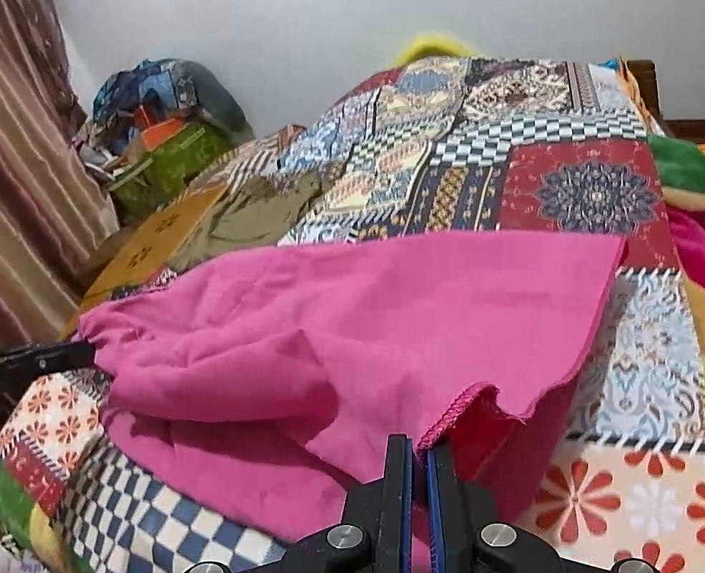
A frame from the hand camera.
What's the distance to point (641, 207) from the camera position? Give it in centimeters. Estimated at 32.9 cm.
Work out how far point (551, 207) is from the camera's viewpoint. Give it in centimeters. About 36.8 cm.
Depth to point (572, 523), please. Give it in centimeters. I'd say 15.2 cm.
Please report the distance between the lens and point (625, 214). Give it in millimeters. It's about 331 mm away.
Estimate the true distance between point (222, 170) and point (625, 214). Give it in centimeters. approx 118.3 cm
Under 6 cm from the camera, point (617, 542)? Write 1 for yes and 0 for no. 0
